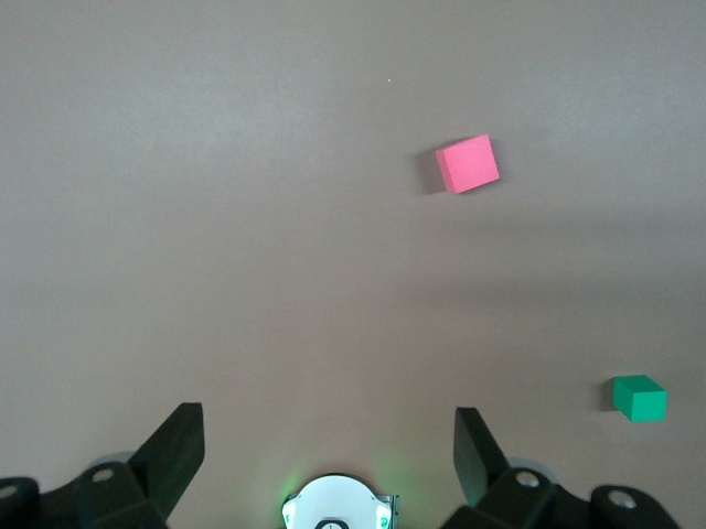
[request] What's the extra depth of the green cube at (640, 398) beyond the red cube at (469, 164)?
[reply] 8.8 cm
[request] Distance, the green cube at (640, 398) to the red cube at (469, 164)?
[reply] 44.0 cm
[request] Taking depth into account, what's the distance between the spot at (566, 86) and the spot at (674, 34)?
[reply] 14.6 cm
